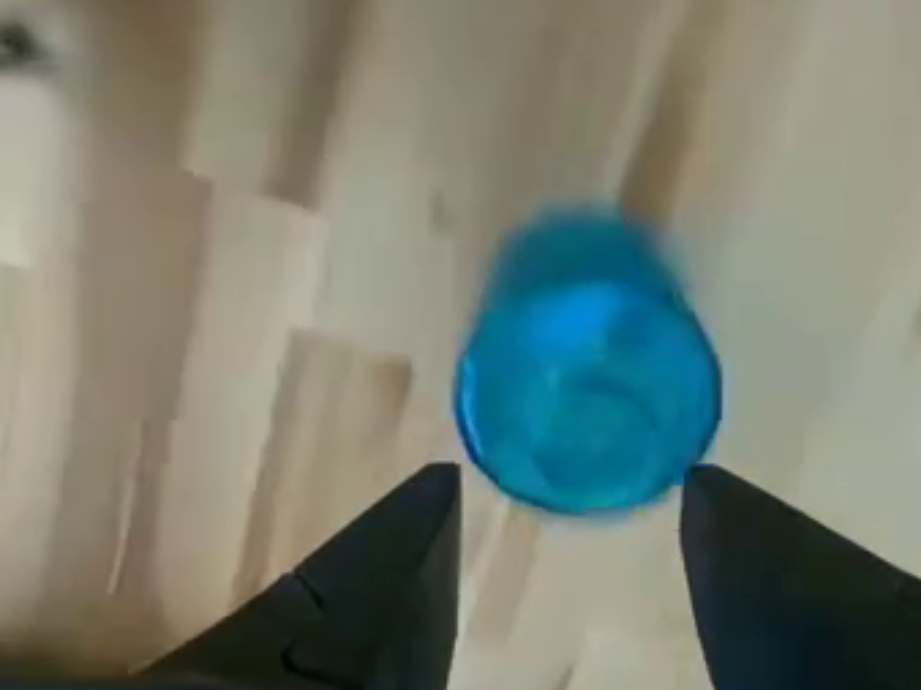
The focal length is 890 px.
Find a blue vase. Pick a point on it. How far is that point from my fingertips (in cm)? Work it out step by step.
Where the fingertips would meet: at (586, 505), depth ≈ 11.0 cm
Blue vase: at (587, 372), depth ≈ 18.5 cm
Ahead = object depth - fingertip depth = 18.5 - 11.0 = 7.5 cm
Right of the fingertips ≈ 0.7 cm
Down from the fingertips ≈ -1.5 cm
Straight-line distance = sqrt(ahead^2 + right^2 + down^2) = sqrt(7.5^2 + 0.7^2 + (-1.5)^2) = 7.7 cm
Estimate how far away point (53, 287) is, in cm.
29.1
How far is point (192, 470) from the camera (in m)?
0.312
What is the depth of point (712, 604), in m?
0.095
